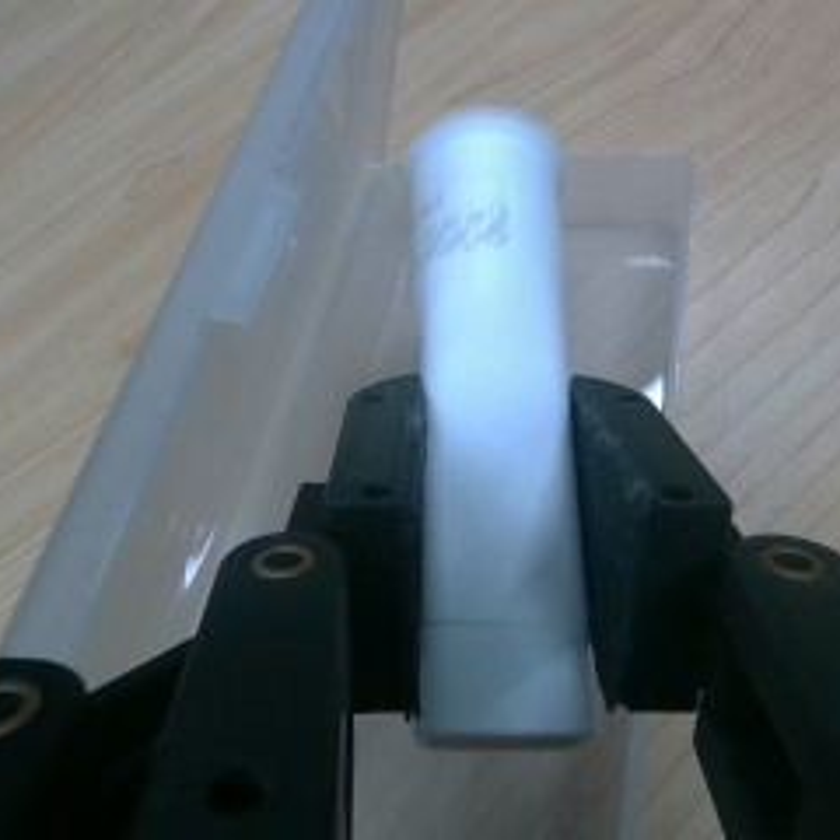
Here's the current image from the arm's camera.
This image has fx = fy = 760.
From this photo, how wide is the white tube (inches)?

0.7

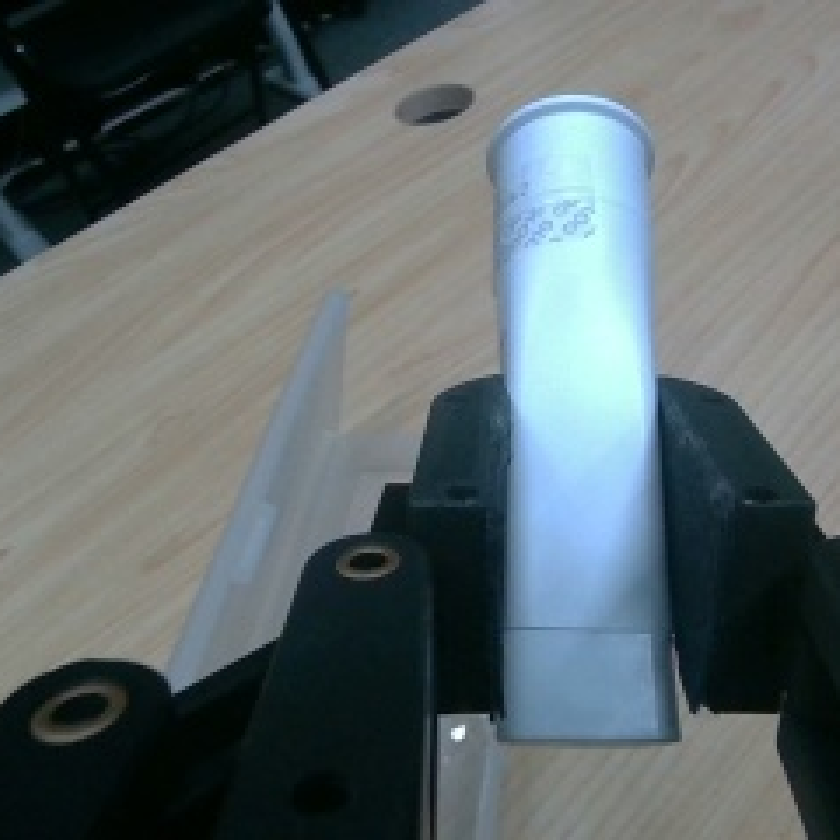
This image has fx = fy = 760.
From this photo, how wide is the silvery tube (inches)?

0.7

